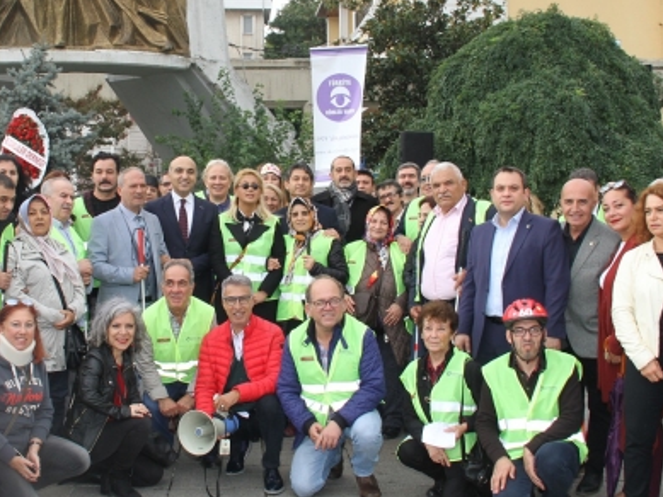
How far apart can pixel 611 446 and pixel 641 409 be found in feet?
1.78

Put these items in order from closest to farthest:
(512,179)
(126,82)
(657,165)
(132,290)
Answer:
(512,179) → (132,290) → (657,165) → (126,82)

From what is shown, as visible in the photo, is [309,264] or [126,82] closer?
[309,264]

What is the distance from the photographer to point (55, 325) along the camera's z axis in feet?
20.1

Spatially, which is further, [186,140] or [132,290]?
[186,140]

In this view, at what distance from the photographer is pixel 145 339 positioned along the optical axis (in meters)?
6.05

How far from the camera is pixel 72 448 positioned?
17.6 feet

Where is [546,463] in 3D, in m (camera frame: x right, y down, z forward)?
(1.08, 1.09, 5.29)

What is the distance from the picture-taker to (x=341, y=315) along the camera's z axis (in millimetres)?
5930

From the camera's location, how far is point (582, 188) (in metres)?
5.96

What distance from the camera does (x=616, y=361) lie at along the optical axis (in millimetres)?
5537

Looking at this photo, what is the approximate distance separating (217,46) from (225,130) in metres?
1.75

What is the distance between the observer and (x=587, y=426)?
21.1ft

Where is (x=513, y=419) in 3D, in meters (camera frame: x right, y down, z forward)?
(0.94, 0.89, 5.42)

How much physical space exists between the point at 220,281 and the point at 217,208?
1.94 ft

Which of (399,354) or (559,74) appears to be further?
(559,74)

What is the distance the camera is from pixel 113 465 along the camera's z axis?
5.70 meters

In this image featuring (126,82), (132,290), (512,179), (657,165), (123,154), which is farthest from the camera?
(123,154)

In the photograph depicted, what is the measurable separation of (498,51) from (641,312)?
8795 mm

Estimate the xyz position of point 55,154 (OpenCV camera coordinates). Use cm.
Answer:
(-329, -113, 1185)

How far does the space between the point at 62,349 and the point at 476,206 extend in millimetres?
2795

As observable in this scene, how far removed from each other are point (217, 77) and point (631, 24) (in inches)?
766

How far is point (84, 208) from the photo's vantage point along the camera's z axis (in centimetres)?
751
